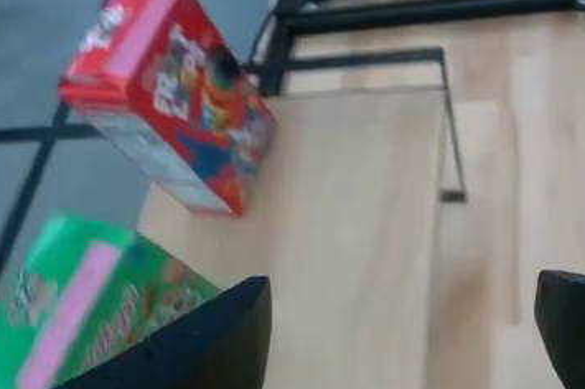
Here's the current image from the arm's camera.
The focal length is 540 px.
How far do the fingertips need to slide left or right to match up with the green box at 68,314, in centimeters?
11.1 to the left
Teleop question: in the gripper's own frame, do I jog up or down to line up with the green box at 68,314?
down
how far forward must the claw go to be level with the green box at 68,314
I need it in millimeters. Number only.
67
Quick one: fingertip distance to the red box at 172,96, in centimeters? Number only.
20.0
